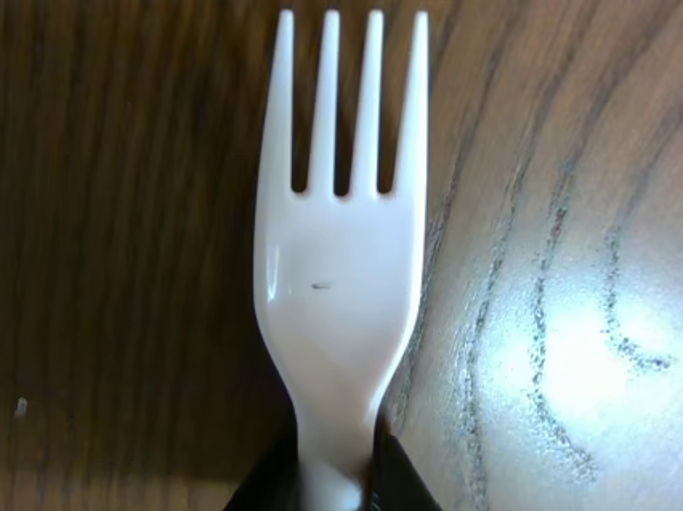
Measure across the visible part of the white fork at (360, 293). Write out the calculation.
Physical size ~ 2.5 cm
Edge pixels: (253, 288), (418, 297)
Size in the image = sqrt((418 - 253)**2 + (297 - 288)**2) = 165 px
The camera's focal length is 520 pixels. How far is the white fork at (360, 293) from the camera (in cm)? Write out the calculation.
Distance from the camera = focal length * physical size / size in the image = 520 * 2.5 / 165 = 7.9 cm
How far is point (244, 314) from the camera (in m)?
0.086
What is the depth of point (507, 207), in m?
0.079
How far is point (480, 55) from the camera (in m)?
0.072
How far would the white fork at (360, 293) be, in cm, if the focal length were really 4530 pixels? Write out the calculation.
Distance from the camera = focal length * physical size / size in the image = 4530 * 2.5 / 165 = 68.6 cm
